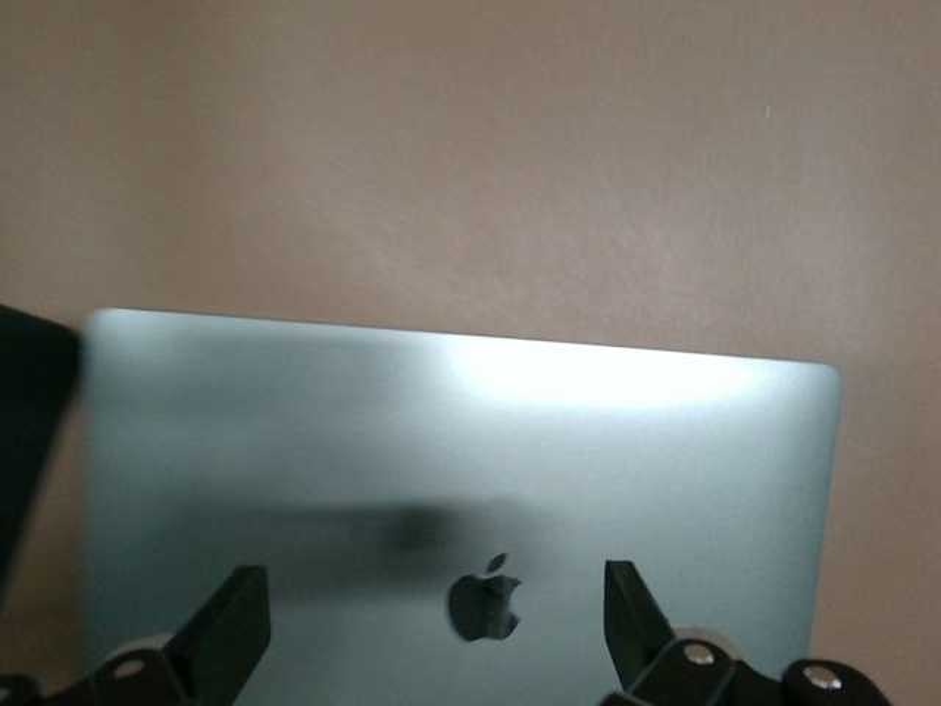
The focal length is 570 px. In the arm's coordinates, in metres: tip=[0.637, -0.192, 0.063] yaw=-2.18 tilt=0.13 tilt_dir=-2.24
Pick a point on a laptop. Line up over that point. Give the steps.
Laptop: at (393, 469)
Spot straight below the gripper: (429, 499)
Offset right in the picture ≈ -0.014 m
Offset up in the picture ≈ 0.012 m
Picture right, in the arm's axes = (cos(yaw), sin(yaw)) = (cos(-2.18), sin(-2.18)) = (-0.572, -0.820)
Picture up, in the arm's axes = (-sin(yaw), cos(yaw)) = (0.820, -0.572)
Move = offset right · picture right + offset up · picture up = -0.014 · (-0.572, -0.820) + 0.012 · (0.820, -0.572) = (0.018, 0.005) m
New position = tip + move = (0.637, -0.192) + (0.018, 0.005) = (0.655, -0.187) m
Length of the move = √(0.018² + 0.005²) = 0.019 m
Lined up before the move (within 0.02 m)? 0.019 < 0.02, so yes
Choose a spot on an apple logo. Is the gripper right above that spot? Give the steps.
Apple logo: at (478, 599)
Spot straight below the gripper: (429, 499)
Offset right in the picture ≈ 0.019 m
Offset up in the picture ≈ -0.044 m
Picture right, in the arm's axes = (cos(yaw), sin(yaw)) = (cos(-2.18), sin(-2.18)) = (-0.572, -0.820)
Picture up, in the arm's axes = (-sin(yaw), cos(yaw)) = (0.820, -0.572)
Move = offset right · picture right + offset up · picture up = 0.019 · (-0.572, -0.820) + (-0.044) · (0.820, -0.572) = (-0.047, 0.010) m
New position = tip + move = (0.637, -0.192) + (-0.047, 0.010) = (0.590, -0.182) m
Length of the move = √((-0.047)² + 0.010²) = 0.048 m
Lined up (within 0.02 m)? 0.048 ≥ 0.02, so no
